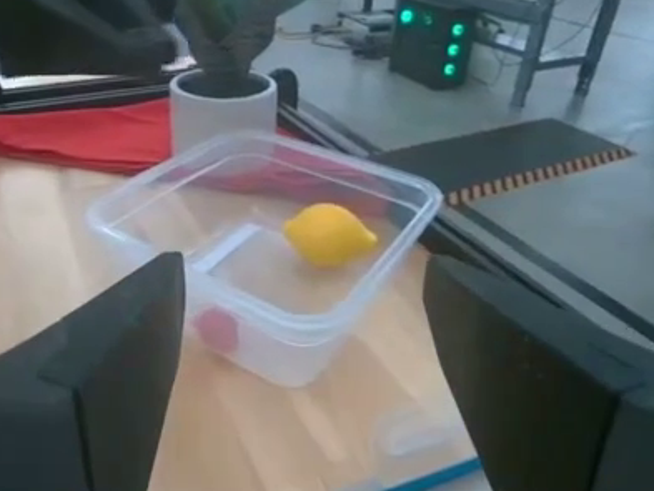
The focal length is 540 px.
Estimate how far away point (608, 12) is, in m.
3.211
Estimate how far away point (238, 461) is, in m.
0.254
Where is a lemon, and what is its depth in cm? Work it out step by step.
Location: (330, 237)
Edges: (307, 206), (348, 260)
Span in pixels = √((348 − 307)² + (260 − 206)²) = 68 px
True span ≈ 4.6 cm
Distance = focal length × true span ÷ span in pixels = 540 × 4.6 ÷ 68 = 36.5 cm
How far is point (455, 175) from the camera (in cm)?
230.3
